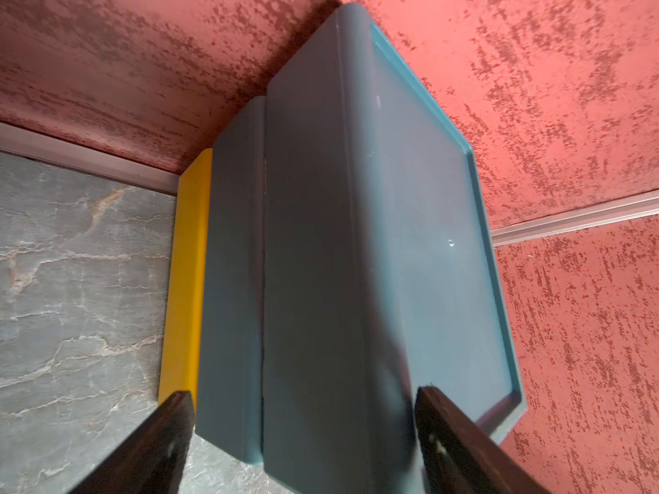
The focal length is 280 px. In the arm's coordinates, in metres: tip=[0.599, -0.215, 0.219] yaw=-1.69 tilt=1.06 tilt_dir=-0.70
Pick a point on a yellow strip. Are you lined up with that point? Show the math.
Yellow strip: at (188, 256)
Spot straight below the gripper: (135, 374)
Gap right in the picture ≈ 0.008 m
Gap up in the picture ≈ 0.085 m
Picture right, in the arm's axes = (cos(yaw), sin(yaw)) = (cos(-1.69), sin(-1.69)) = (-0.119, -0.993)
Picture up, in the arm's axes = (-sin(yaw), cos(yaw)) = (0.993, -0.119)
Move = gap right × picture right + gap up × picture up = 0.008 × (-0.119, -0.993) + 0.085 × (0.993, -0.119) = (0.083, -0.018) m
Goal = tip + move = (0.599, -0.215) + (0.083, -0.018) = (0.682, -0.233) m
Length of the move = √(0.083² + (-0.018)²) = 0.085 m
Lined up (within 0.02 m)? 0.085 ≥ 0.02, so no
